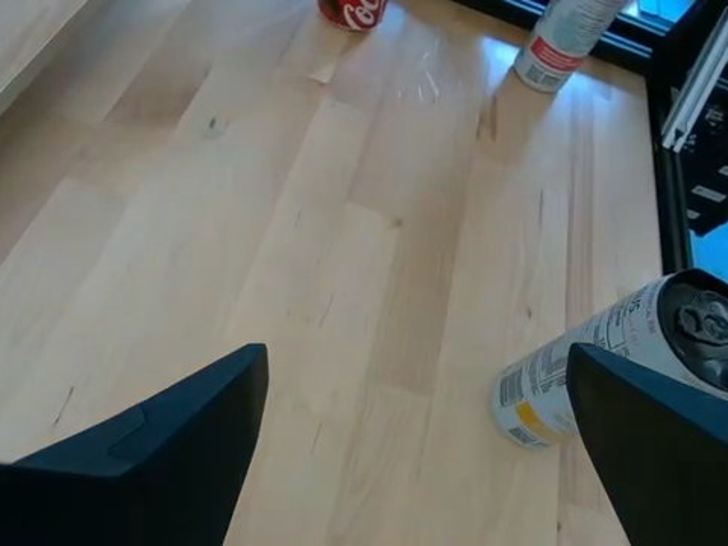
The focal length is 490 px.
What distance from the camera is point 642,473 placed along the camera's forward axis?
0.260ft

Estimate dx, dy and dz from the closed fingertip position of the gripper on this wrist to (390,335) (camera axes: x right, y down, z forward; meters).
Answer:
(0.007, 0.023, 0.226)

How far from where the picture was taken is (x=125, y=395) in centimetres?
28.1

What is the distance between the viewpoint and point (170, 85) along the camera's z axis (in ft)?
1.279

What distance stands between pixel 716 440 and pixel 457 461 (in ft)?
0.855

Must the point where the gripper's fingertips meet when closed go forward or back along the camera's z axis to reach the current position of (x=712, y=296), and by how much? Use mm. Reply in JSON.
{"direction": "forward", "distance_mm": 98}

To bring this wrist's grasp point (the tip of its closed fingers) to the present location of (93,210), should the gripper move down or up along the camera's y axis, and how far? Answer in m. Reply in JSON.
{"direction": "up", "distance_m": 0.062}

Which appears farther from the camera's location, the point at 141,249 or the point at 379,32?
the point at 379,32

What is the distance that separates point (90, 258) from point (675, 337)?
0.323 m

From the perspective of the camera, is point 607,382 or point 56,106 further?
point 56,106

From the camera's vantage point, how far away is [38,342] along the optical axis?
0.283 m

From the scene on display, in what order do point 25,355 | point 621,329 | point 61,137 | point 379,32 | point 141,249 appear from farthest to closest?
point 379,32 → point 61,137 → point 141,249 → point 25,355 → point 621,329

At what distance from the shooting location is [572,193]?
43.9cm

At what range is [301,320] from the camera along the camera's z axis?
325 millimetres

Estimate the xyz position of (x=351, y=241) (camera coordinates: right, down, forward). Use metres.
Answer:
(-0.009, -0.023, 0.362)

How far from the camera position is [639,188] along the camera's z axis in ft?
1.521

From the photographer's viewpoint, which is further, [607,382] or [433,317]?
[433,317]

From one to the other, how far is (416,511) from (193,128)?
1.025ft

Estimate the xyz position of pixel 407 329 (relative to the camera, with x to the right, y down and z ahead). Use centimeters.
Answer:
(3.0, 3.9, 33.9)

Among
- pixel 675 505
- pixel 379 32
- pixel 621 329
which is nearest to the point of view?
pixel 675 505

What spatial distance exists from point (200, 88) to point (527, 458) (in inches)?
14.50

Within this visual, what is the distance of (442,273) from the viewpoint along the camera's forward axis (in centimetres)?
36.7

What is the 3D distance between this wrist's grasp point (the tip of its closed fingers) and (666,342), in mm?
136

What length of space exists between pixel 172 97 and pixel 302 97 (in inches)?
4.09

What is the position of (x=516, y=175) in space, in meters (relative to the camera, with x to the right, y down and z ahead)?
(0.134, -0.086, 0.432)

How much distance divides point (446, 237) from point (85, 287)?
25.3 cm

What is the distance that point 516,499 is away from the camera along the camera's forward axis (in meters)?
0.303
